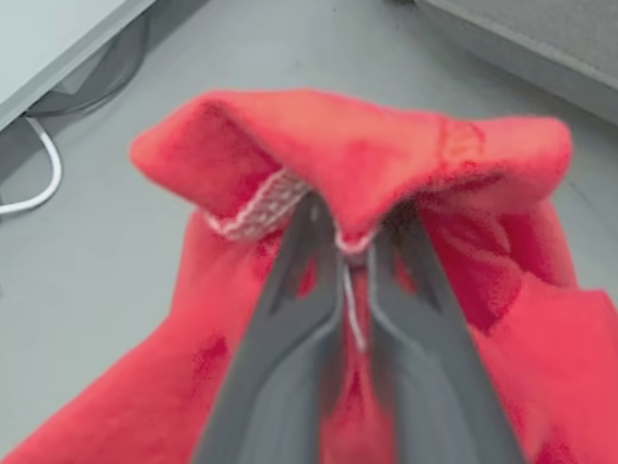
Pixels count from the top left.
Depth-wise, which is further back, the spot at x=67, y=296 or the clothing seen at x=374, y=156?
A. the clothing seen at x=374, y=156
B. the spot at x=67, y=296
B

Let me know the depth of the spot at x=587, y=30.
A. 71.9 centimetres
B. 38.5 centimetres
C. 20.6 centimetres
B

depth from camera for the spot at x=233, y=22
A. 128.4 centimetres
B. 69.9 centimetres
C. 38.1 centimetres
B

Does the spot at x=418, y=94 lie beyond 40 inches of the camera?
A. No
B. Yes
A

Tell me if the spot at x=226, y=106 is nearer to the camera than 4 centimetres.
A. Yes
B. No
B

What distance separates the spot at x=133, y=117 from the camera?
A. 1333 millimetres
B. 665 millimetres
B

